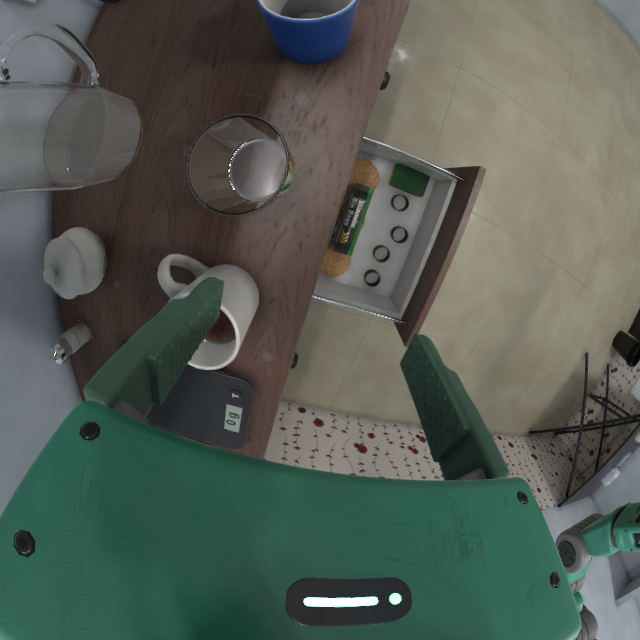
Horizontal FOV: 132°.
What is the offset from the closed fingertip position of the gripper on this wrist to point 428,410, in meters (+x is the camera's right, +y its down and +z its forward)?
(0.049, 0.037, -0.034)

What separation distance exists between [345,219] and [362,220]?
0.043 metres

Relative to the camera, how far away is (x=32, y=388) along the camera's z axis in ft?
0.911

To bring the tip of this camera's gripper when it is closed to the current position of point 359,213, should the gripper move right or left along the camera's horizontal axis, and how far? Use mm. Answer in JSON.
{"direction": "right", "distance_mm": 98}

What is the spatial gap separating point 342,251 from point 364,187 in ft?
0.590

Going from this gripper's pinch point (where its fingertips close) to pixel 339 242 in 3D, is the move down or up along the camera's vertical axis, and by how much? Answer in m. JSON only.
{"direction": "up", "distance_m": 0.201}

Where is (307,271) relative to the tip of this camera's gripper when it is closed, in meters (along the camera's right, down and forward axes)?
(-0.013, -0.056, 0.159)

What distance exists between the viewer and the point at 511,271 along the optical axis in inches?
43.35

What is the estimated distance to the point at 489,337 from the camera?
1.268m

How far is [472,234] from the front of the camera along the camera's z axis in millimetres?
1035

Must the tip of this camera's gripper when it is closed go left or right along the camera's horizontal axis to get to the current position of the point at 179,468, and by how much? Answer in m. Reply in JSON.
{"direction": "left", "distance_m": 0.022}

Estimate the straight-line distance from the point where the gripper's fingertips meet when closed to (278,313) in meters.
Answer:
0.189

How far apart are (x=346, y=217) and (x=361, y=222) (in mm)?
40

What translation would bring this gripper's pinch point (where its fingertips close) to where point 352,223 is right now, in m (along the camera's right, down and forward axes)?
(0.082, -0.242, 0.514)

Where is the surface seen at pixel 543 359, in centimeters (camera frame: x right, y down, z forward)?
(139.9, 24.7, 134.2)

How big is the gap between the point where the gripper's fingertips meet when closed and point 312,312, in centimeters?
107.1

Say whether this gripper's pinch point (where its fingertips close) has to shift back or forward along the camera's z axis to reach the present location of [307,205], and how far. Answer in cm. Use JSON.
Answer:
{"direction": "forward", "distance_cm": 12.5}

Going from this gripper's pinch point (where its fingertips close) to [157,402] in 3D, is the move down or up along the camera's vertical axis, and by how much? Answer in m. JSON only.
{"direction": "down", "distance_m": 0.026}

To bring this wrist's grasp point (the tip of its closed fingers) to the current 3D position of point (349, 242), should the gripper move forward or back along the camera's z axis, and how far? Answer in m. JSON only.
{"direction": "forward", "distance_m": 0.537}

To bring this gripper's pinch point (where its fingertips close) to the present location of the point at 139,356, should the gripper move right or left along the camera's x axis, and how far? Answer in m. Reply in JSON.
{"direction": "left", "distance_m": 0.052}
